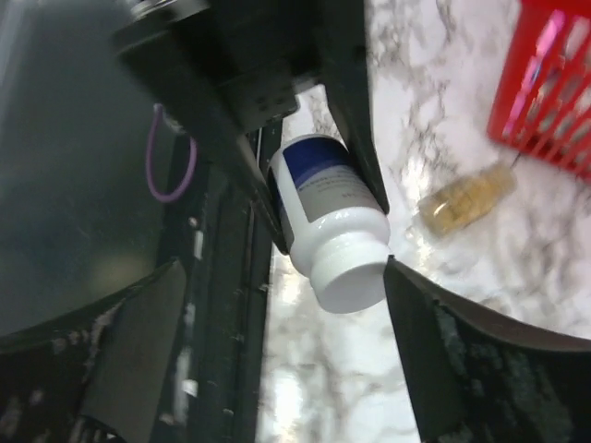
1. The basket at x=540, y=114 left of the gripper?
No.
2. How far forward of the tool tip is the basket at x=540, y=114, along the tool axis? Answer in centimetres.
The approach depth from the fingertips to the basket at x=540, y=114 is about 20.0 centimetres.
